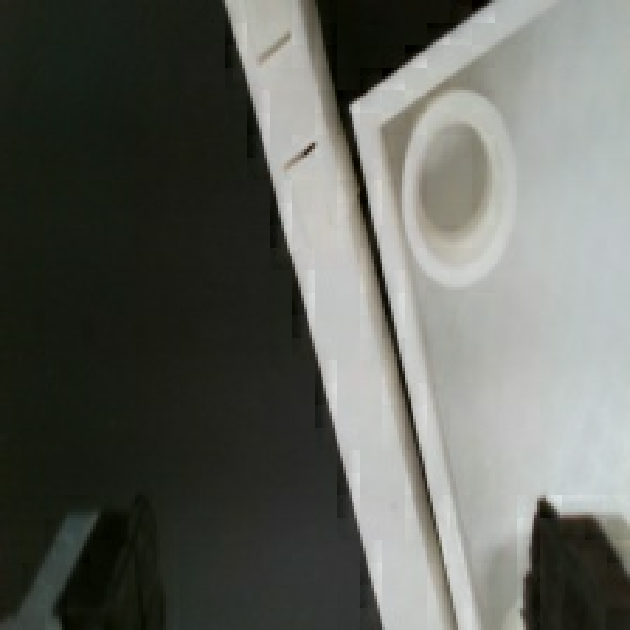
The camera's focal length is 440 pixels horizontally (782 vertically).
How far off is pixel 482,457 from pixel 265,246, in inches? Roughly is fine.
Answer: Straight line: 4 in.
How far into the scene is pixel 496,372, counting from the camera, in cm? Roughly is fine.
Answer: 17 cm.
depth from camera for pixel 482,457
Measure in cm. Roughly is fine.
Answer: 17 cm, roughly.
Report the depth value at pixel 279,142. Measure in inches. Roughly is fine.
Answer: It's roughly 6 in from the lens.
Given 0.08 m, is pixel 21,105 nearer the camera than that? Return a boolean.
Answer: False
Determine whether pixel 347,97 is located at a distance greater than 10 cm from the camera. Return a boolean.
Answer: True
